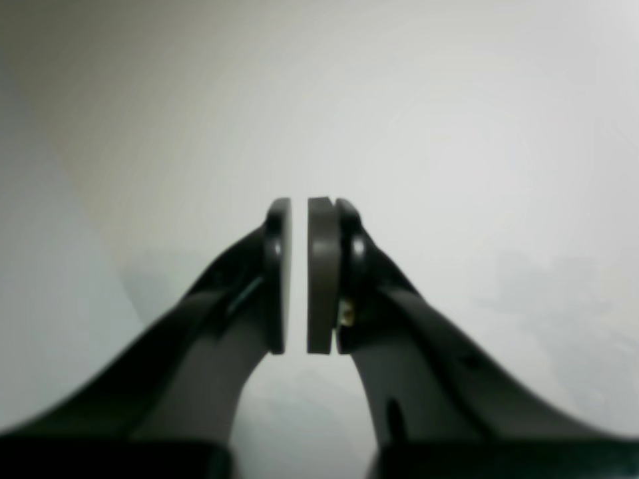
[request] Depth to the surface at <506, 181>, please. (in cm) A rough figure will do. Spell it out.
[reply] forty-three centimetres
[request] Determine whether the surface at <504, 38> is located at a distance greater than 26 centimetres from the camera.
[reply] yep
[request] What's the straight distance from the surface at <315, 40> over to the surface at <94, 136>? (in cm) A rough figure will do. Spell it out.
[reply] thirty-one centimetres
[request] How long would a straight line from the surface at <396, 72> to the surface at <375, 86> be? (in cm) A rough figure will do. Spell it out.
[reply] three centimetres
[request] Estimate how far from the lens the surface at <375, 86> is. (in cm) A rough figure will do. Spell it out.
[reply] forty-three centimetres
